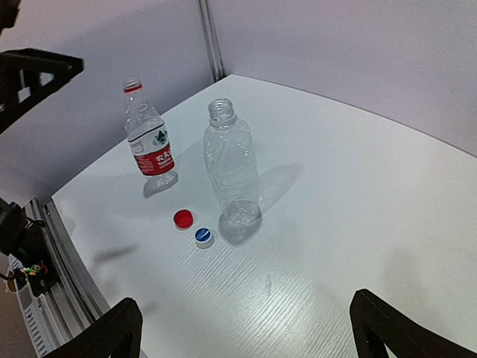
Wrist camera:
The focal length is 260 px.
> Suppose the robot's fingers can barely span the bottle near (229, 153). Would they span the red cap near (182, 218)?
yes
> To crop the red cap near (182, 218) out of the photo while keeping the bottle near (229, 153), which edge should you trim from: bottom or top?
bottom
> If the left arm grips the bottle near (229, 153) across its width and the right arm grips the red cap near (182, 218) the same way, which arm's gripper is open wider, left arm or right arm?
left arm
